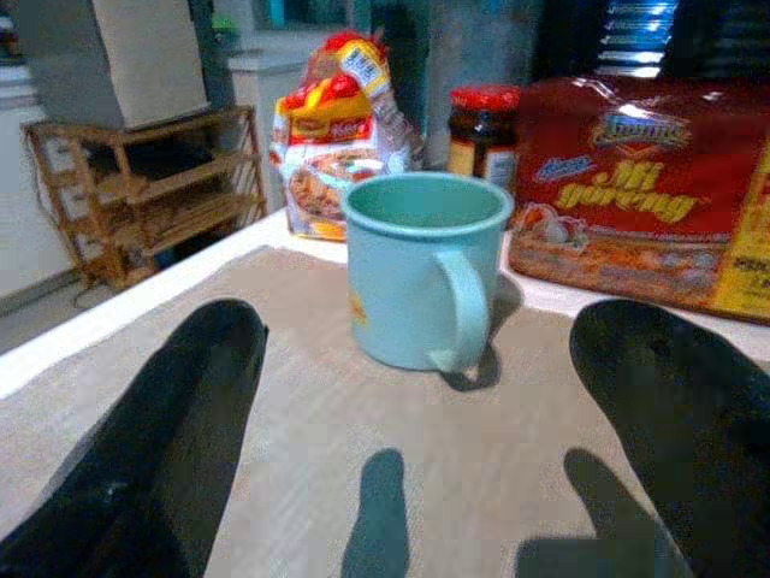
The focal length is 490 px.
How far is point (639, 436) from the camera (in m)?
0.083
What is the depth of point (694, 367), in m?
0.071
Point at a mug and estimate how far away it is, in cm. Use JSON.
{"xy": [421, 269], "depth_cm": 21.0}
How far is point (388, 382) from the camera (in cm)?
23.5
